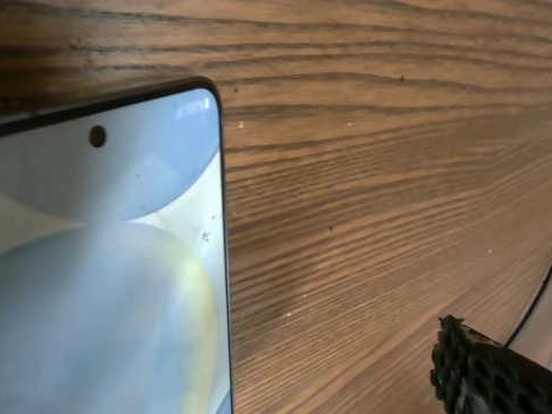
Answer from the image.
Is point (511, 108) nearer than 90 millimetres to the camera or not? No
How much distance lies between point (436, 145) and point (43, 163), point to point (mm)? 141 millimetres
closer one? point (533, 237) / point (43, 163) Point (43, 163)
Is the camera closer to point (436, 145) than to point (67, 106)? No
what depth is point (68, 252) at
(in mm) 80 millimetres
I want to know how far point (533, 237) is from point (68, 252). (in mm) 298 millimetres
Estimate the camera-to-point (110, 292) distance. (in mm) 89 millimetres
